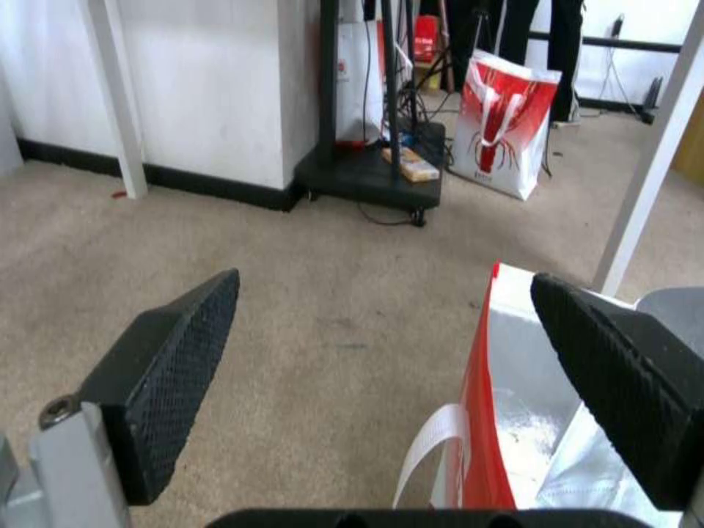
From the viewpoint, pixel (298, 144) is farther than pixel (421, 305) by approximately 29 cm.
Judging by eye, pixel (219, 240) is 88 cm from the camera.
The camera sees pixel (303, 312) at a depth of 70 cm.
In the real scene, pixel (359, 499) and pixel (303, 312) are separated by 32 cm, point to point.
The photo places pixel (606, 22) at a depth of 231 cm.
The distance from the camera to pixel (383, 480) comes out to 46 cm.
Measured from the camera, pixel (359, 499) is 44 cm away.
